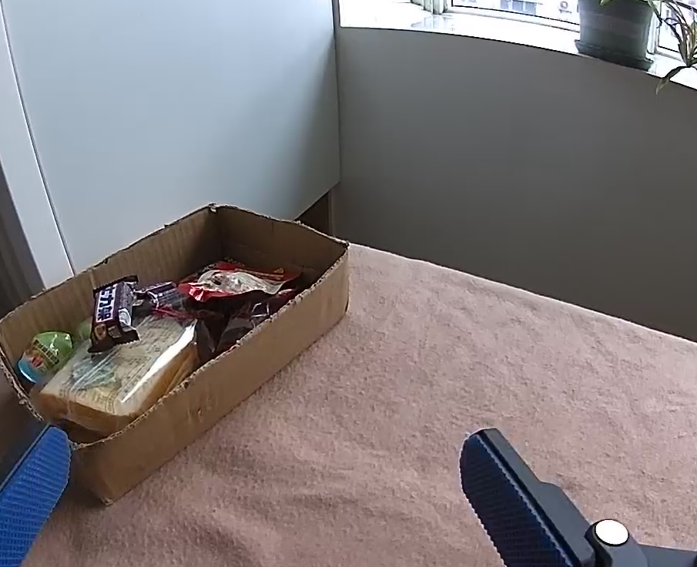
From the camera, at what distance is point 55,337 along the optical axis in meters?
0.327

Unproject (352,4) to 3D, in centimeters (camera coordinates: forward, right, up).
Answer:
(80.1, 2.9, 53.4)

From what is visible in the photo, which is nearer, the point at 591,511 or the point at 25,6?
the point at 591,511

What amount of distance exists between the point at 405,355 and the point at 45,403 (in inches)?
10.60

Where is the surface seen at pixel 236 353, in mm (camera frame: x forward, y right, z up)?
(284, -68, -44)

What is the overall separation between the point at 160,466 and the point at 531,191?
0.753 m

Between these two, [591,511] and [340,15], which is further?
[340,15]

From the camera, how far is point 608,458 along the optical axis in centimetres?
28.3

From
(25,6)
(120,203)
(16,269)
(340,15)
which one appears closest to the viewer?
(25,6)

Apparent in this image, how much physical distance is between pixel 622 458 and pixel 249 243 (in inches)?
14.74

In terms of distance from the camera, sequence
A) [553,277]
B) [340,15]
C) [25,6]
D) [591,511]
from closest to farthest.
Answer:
[591,511] → [25,6] → [340,15] → [553,277]

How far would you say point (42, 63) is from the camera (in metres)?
0.316

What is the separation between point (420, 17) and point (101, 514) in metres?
1.450

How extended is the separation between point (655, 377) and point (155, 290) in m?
0.436

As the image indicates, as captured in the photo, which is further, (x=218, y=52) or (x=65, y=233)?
(x=218, y=52)

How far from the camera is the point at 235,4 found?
532 millimetres

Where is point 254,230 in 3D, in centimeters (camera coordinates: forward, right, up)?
(43.7, -8.7, 5.0)

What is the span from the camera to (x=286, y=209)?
79.2 cm

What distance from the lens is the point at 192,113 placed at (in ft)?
1.705

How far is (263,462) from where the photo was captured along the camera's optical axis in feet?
0.915

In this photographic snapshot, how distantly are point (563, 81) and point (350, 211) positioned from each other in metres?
0.509

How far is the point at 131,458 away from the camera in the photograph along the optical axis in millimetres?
240

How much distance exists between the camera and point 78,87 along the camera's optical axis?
0.361 meters
